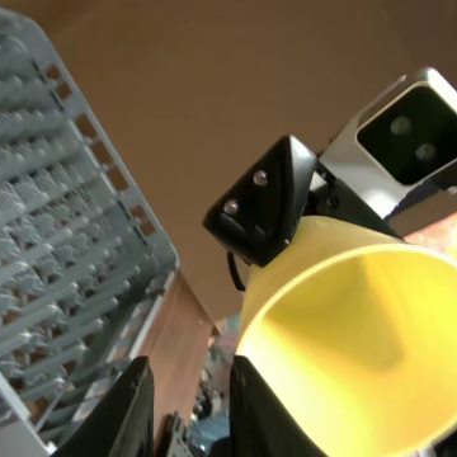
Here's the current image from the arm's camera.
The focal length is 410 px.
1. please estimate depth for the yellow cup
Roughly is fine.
0.13m
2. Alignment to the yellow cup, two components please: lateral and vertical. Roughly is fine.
right: 0.05m, down: 0.03m
